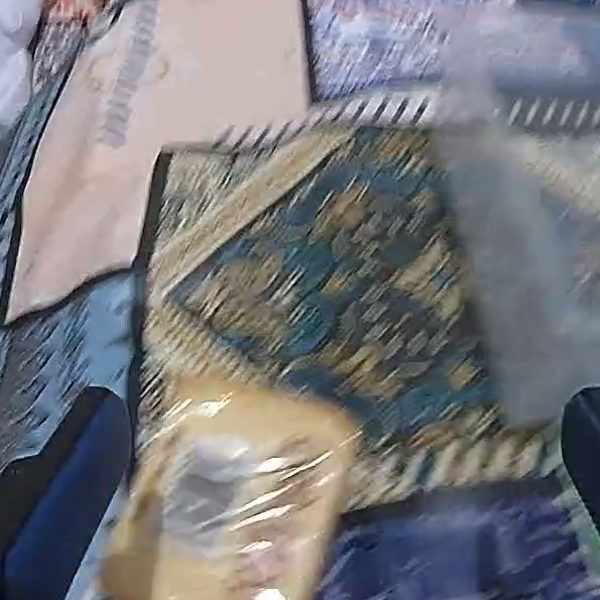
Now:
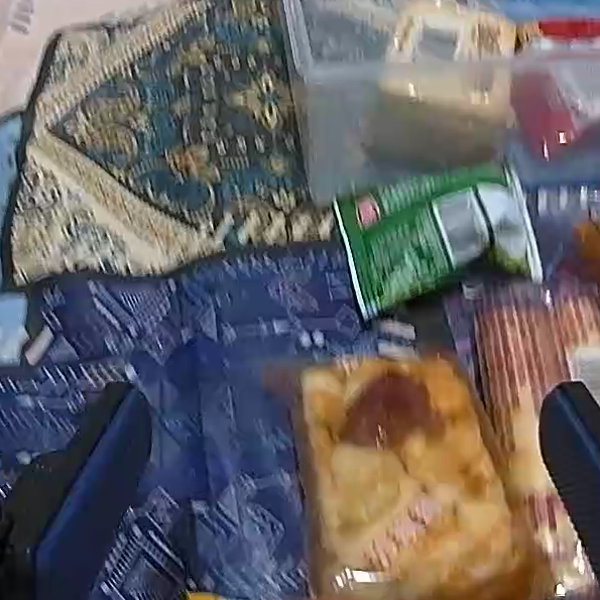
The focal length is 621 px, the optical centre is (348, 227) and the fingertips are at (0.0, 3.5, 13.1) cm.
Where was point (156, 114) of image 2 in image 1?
[306, 291]
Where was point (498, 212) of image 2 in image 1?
out of view
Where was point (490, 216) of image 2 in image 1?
out of view
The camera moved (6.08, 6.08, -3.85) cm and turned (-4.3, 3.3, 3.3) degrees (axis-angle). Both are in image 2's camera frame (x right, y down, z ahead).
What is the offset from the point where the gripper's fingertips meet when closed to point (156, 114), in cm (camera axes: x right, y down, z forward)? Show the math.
Match in image 1: (306, 291)
Lens distortion: small
Without the rotation = (306, 291) rotated by (4.3, -3.3, -3.3) degrees = (273, 248)
Parallax in y = 248 - 114 = 134 px
Pixels from centre = 248 - 227 = 21 px
Depth = (focal length * move down - pixels from centre * move ahead) / parallax = (621 * 6.08 - 21 * (-3.85)) / 134 = (3775.68 - (-80.85)) / 134 = 3856.53 / 134 = 28.8 cm
Right of the camera ≈ -9.3 cm
Down from the camera ≈ -5.5 cm
From the fingertips = (right, down, depth) - fingertips = (-9.3, -5.5, 28.8) - (0.0, 3.5, 13.1) = (-9.3, -9.0, 15.7) cm
Would the fingertips close on that exact spot? no
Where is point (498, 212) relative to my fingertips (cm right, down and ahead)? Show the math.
Match in image 1: out of view, so can't triangulate
Estimated depth ≈ 20.5 cm
Right of the camera = (x - centre x) * depth / focal length = (498 - 348) * 20.5 / 621 = 5.0 cm
Down from the camera = (y - centre y) * depth / focal length = (212 - 227) * 20.5 / 621 = -0.5 cm
From the fingertips = (right, down, depth) - fingertips = (5.0, -0.5, 20.5) - (0.0, 3.5, 13.1) = (5.0, -4.0, 7.4) cm
Would the fingertips close on that exact spot? no
